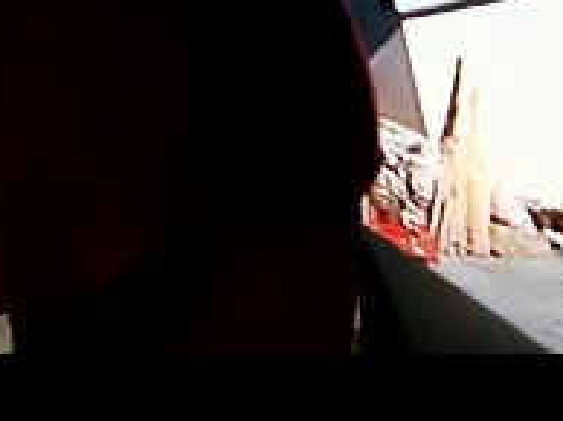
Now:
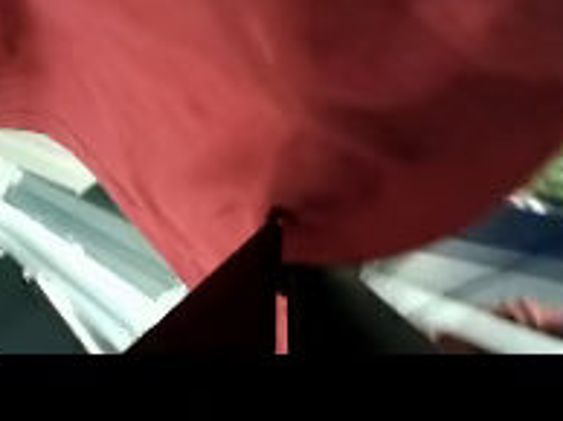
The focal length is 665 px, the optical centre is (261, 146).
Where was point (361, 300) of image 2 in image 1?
on the gripper
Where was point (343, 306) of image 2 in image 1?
on the gripper
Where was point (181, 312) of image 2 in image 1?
on the gripper
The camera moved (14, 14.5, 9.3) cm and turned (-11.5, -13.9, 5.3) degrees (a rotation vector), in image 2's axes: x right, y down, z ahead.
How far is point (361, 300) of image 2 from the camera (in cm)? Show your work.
In image 1: it moves with the camera, so can't triangulate
Estimated depth ≈ 14.8 cm
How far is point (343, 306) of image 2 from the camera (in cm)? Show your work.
In image 1: it moves with the camera, so can't triangulate
Estimated depth ≈ 14.4 cm
